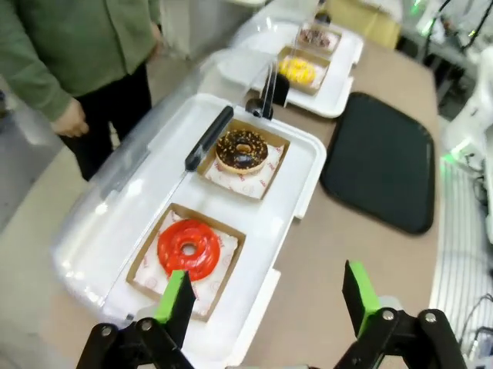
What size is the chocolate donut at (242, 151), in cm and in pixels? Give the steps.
Physical span ≈ 9.1 cm
Edges: (216, 151), (267, 151)
Apparent span = 267 - 216 = 51 px
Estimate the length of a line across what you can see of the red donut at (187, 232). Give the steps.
Physical span ≈ 9.0 cm
Edges: (158, 243), (219, 255)
Apparent span = √((219 - 158)² + (255 - 243)²) = 62 px
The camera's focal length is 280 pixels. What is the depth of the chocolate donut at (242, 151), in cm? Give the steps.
Depth = focal length × physical span / apparent span = 280 × 9.1 / 51 = 50.0 cm
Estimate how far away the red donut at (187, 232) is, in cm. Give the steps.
Depth = focal length × physical span / apparent span = 280 × 9.0 / 62 = 40.6 cm
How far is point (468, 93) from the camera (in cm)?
139.1
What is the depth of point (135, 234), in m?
0.239
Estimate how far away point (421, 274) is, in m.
0.433
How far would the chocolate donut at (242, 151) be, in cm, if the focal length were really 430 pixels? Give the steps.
Depth = focal length × physical span / apparent span = 430 × 9.1 / 51 = 76.7 cm
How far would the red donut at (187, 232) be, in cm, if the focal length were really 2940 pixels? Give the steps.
Depth = focal length × physical span / apparent span = 2940 × 9.0 / 62 = 426.8 cm
